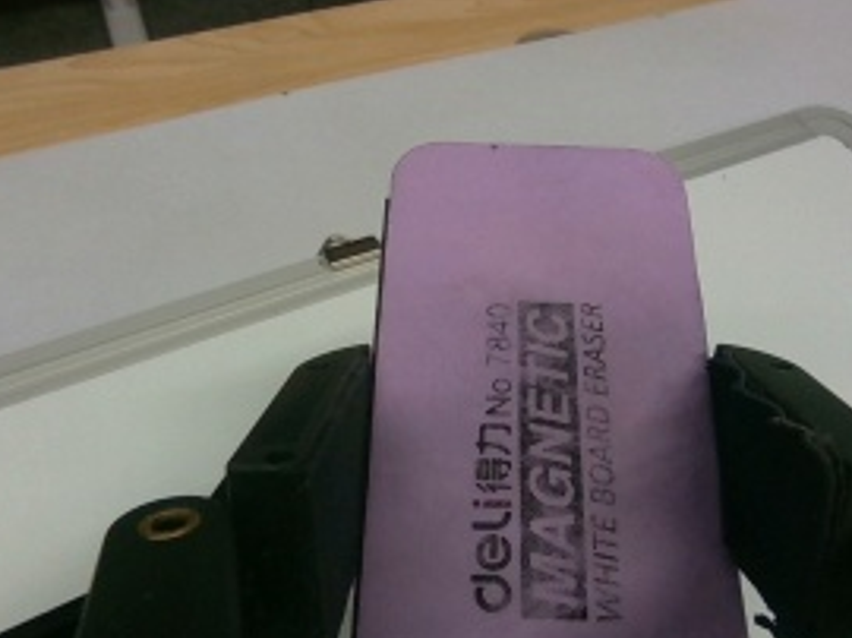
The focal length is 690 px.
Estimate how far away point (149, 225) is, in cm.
24.7
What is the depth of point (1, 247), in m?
0.237
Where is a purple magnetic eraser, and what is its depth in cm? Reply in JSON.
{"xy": [553, 623], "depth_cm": 7.9}
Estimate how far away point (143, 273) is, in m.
0.234
